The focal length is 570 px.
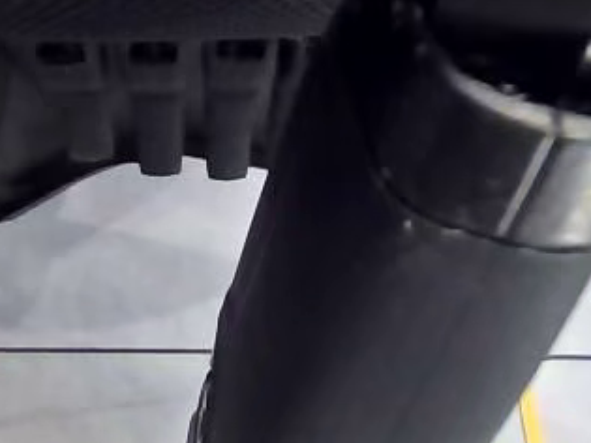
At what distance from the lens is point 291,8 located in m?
0.066

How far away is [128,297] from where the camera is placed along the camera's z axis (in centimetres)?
78.1

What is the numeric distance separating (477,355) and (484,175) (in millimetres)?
19

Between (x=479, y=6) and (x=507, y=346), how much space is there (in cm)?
3.0

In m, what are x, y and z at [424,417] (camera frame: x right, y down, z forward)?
(0.013, 0.020, 0.060)

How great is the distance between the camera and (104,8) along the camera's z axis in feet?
0.203

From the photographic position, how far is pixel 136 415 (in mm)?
702

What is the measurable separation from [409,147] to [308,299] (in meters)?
0.019

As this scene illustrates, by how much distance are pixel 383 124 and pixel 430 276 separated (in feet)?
0.045

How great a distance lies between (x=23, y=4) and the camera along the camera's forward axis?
59mm

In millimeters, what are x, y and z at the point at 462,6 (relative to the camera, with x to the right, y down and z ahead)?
(14, -18, 49)

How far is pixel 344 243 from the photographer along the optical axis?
0.053m

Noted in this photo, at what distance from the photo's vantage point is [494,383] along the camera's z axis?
0.058m

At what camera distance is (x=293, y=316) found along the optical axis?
60 millimetres

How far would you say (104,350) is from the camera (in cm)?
75.0

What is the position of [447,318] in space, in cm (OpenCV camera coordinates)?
(1.3, 0.9, 5.3)
